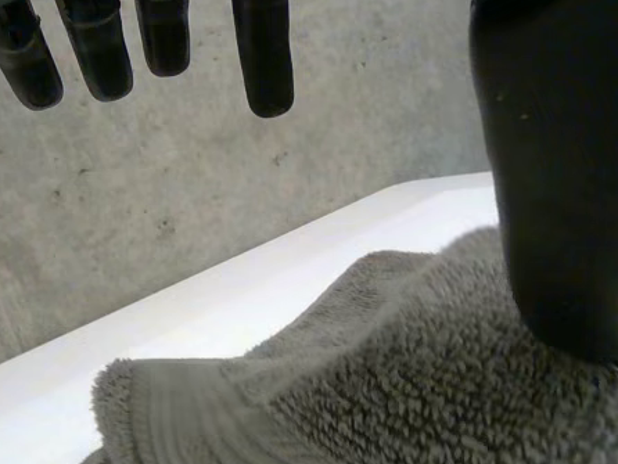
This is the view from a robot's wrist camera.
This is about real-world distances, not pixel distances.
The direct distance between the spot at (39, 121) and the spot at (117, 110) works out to 9.2 centimeters.
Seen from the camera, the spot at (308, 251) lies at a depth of 65.2 centimeters.
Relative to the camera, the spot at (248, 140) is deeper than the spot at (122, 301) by 12.6 centimeters.
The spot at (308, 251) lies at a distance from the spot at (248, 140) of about 20.5 centimeters.
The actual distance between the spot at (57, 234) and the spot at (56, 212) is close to 2.5 centimeters.
